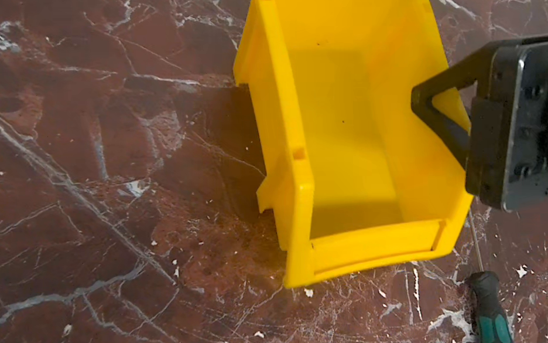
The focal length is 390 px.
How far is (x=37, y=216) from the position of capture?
0.211 m

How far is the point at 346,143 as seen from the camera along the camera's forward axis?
12.04 inches

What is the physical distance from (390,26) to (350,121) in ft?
0.230

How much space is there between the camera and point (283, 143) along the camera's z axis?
20.9 centimetres

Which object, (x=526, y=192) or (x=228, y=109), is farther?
(x=228, y=109)

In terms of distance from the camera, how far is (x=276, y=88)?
0.699 ft

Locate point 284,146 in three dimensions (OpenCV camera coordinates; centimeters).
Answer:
(0.6, -1.1, 20.6)

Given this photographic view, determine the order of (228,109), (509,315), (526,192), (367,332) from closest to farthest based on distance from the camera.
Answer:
(526,192), (367,332), (228,109), (509,315)

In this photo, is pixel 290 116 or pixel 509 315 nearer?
pixel 290 116

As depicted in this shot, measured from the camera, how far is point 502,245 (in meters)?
0.341

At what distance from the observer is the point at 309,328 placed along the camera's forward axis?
0.243 meters

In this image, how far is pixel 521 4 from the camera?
0.524 m

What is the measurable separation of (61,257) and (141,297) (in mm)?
44

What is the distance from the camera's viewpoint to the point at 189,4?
0.998 feet

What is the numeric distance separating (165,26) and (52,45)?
73 mm

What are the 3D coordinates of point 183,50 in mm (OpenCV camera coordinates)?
(-62, -78, 287)

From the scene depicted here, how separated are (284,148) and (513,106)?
105mm
